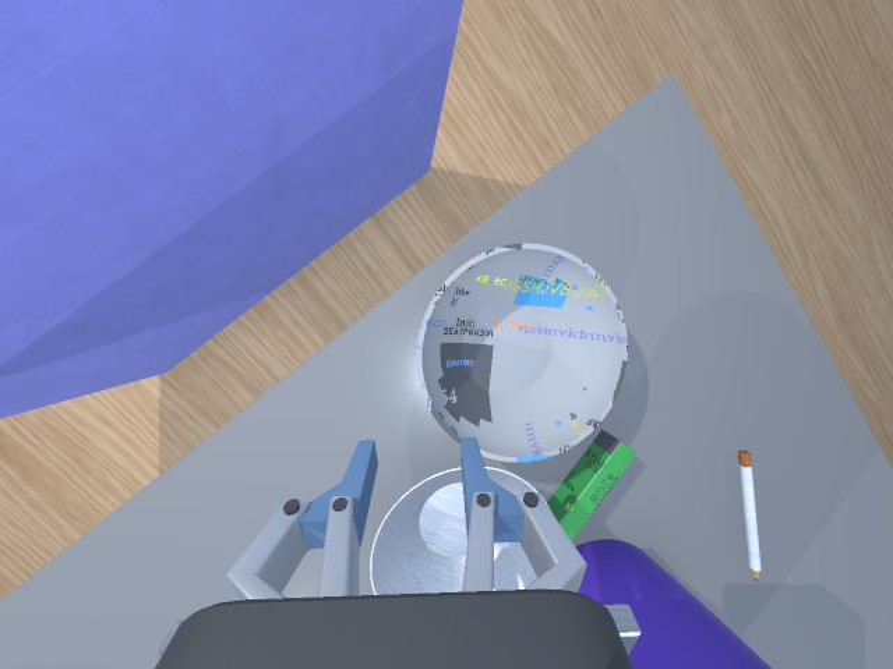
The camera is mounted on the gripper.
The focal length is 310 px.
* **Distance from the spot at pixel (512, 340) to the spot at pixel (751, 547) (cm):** 27.8
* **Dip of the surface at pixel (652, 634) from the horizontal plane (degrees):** 88
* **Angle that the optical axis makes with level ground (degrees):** 81
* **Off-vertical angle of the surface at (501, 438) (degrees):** 37
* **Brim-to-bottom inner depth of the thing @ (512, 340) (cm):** 3.4
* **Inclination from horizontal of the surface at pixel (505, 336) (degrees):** 0
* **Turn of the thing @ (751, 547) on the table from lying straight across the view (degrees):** 79
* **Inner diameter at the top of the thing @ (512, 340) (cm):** 12.2
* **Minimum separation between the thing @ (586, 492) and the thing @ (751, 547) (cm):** 11.0
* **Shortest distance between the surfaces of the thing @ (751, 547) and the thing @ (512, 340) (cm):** 16.1
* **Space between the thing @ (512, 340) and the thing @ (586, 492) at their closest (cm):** 4.2
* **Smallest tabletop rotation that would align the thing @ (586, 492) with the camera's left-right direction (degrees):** 52
